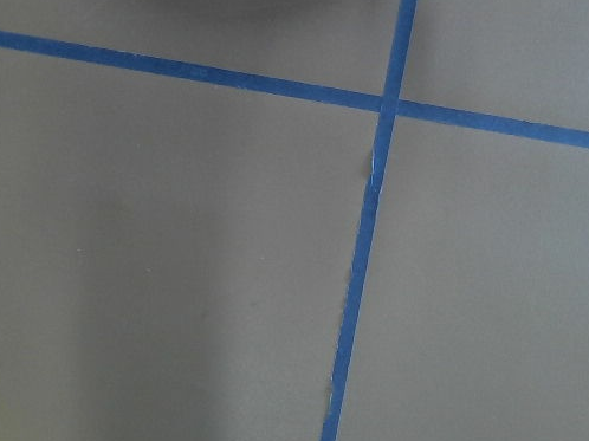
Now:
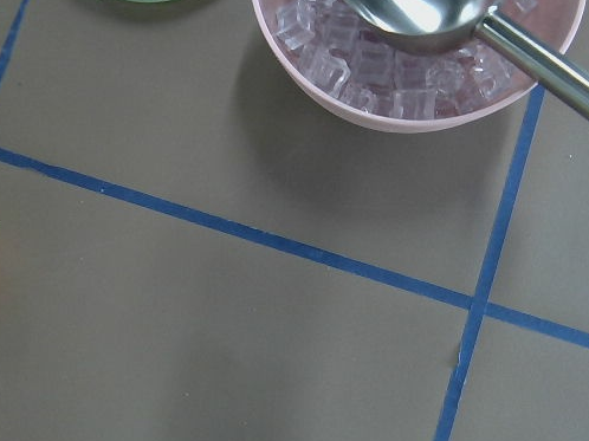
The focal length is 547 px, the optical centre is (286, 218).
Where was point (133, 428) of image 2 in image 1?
[28, 294]
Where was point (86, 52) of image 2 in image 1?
out of view
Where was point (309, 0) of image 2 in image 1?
out of view
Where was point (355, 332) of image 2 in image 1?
[256, 155]
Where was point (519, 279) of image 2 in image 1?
[432, 69]
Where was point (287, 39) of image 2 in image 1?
out of view
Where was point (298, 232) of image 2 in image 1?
[175, 49]
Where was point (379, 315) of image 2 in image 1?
[280, 132]
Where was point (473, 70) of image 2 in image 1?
out of view
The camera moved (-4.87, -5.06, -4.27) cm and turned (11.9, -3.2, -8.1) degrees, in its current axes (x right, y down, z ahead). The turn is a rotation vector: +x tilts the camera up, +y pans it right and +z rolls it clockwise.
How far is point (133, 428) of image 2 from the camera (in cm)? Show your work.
Same point in image 1: (28, 294)
Lens distortion: small
With the camera's turn undone = (28, 294) rotated by (-11.9, 3.2, 8.1) degrees = (38, 374)
Parallax in x = 38 - 133 = -95 px
Pixels from centre = 38 - 286 = -248 px
Depth = (focal length · move right - pixels from centre · move ahead) / parallax = (547 · (-4.87) - (-248) · (-4.27)) / (-95) = (-2663.89 - 1058.96) / (-95) = -3722.85 / (-95) = 39.2 cm
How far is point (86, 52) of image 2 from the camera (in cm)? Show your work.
Same point in image 1: out of view, so can't triangulate
Depth by eye ≈ 43.1 cm
